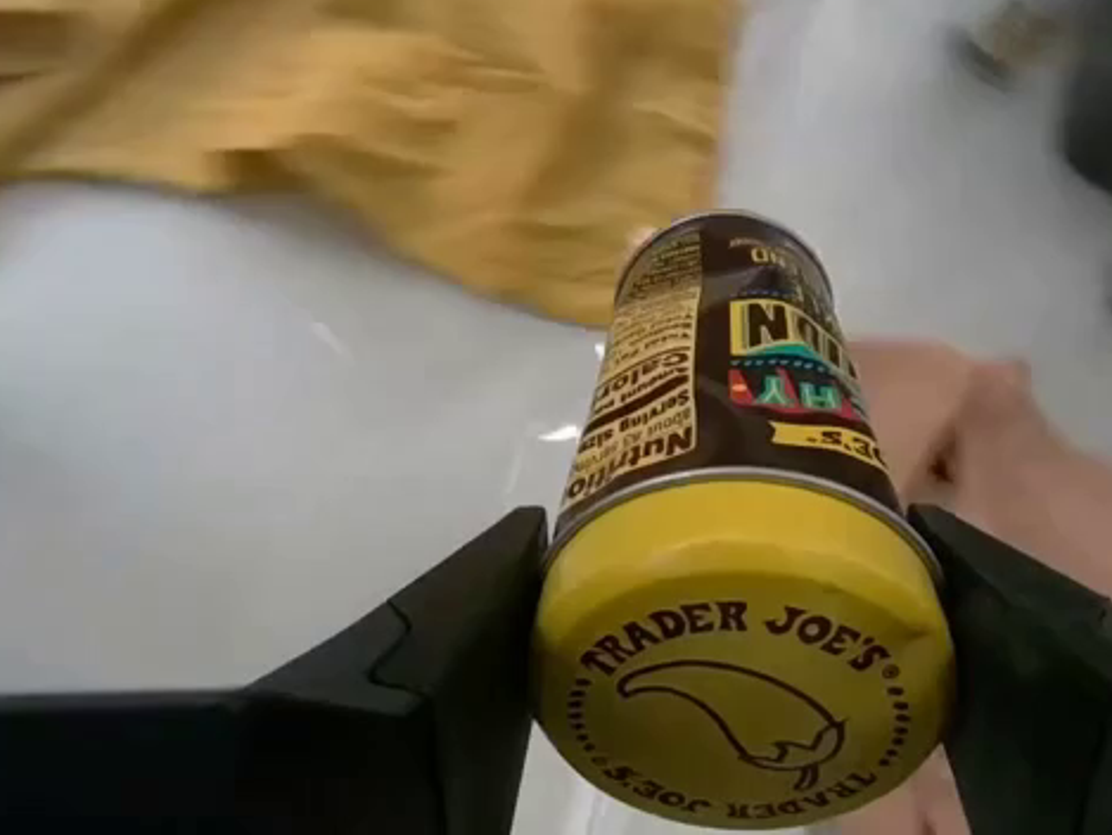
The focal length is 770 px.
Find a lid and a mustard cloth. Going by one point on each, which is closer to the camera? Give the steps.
Lid: at (743, 646), depth ≈ 7.7 cm
Mustard cloth: at (491, 110), depth ≈ 38.6 cm
Compare the depths: 7.7 < 38.6
Closer: lid
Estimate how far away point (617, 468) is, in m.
0.09
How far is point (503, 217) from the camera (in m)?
0.37
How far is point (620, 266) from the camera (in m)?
0.39
